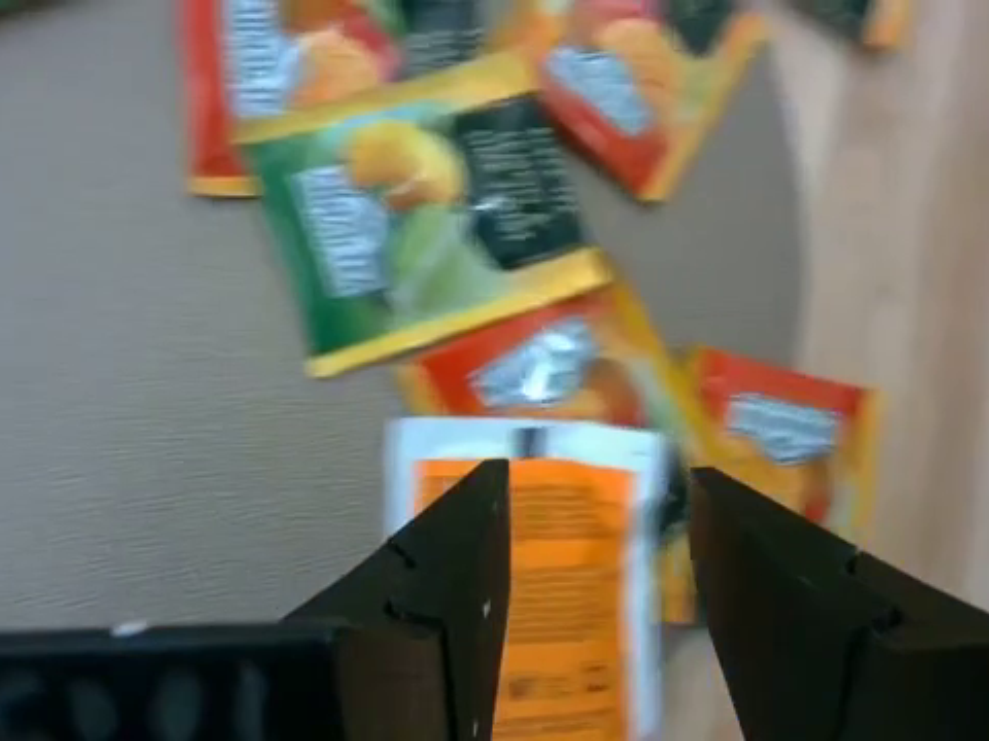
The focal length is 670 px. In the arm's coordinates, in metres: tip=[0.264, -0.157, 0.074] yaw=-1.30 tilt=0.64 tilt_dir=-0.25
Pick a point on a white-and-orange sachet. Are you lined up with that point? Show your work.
White-and-orange sachet: pixel (573, 597)
Where the gripper would land, going straight down: (497, 499)
Gap right in the picture ≈ 0.018 m
Gap up in the picture ≈ -0.024 m
Picture right, in the arm's axes = (cos(yaw), sin(yaw)) = (cos(-1.30), sin(-1.30)) = (0.267, -0.964)
Picture up, in the arm's axes = (-sin(yaw), cos(yaw)) = (0.964, 0.267)
Move = gap right * picture right + gap up * picture up = 0.018 * (0.267, -0.964) + (-0.024) * (0.964, 0.267) = (-0.018, -0.024) m
Target = tip + move = (0.264, -0.157) + (-0.018, -0.024) = (0.246, -0.181) m
Length of the move = sqrt((-0.018)^2 + (-0.024)^2) = 0.030 m
Lined up (within 0.02 m)? 0.030 >= 0.02, so no
